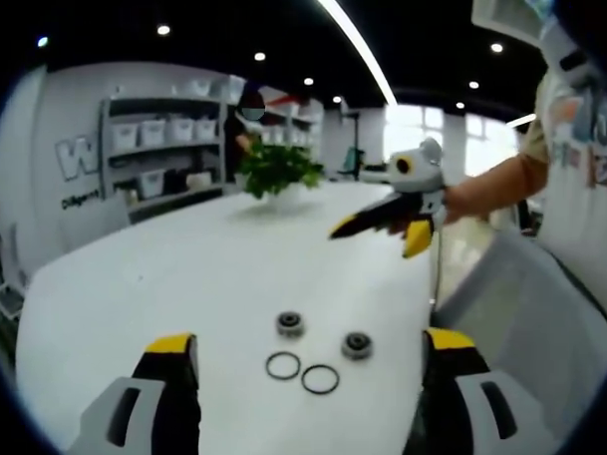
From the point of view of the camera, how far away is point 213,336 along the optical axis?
26.4 centimetres

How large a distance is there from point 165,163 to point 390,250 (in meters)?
2.65

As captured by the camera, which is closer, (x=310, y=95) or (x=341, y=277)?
(x=341, y=277)

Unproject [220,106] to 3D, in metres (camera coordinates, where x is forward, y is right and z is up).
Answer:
(2.028, -0.947, 1.401)

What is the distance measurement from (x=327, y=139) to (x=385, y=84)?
2015 mm

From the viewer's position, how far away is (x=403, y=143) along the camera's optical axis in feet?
13.44

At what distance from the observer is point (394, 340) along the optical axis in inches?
9.98

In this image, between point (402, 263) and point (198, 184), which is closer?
point (402, 263)

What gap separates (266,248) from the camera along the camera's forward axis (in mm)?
555

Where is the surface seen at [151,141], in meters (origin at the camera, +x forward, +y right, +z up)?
(1.499, -1.427, 0.829)

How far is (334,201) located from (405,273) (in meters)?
0.72

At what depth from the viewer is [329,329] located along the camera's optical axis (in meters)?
0.28

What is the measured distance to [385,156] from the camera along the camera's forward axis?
4.37 metres

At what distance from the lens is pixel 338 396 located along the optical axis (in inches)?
7.08

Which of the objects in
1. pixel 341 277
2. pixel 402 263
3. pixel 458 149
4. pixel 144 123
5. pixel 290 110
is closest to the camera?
pixel 341 277

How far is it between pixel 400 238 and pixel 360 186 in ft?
3.60

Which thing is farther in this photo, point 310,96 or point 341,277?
point 310,96

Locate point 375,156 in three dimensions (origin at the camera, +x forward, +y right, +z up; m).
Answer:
(4.470, 1.625, 1.638)

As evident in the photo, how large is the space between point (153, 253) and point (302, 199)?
2.634 ft

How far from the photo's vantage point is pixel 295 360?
234 mm

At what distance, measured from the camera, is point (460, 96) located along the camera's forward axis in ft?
9.00

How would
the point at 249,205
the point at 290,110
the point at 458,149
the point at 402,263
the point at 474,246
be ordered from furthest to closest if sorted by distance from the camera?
the point at 458,149, the point at 290,110, the point at 474,246, the point at 249,205, the point at 402,263

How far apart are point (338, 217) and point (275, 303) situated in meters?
0.54
